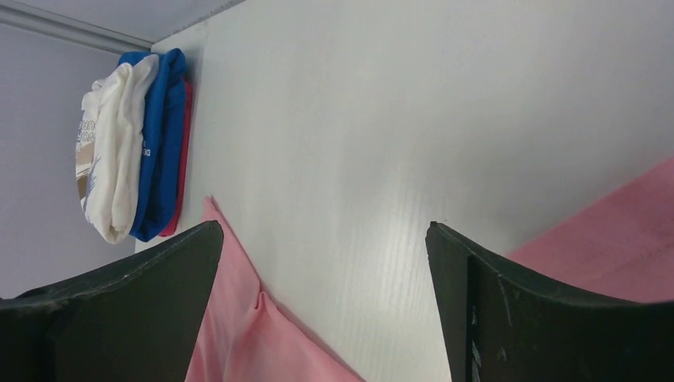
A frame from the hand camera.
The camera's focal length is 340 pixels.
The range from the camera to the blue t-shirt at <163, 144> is 40.6 centimeters.
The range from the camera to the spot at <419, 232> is 18.4 centimeters.
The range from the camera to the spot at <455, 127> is 17.2 centimeters.
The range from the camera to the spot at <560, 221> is 13.7 centimeters.
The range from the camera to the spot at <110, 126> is 37.1 centimeters.
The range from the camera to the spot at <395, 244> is 19.5 centimeters.
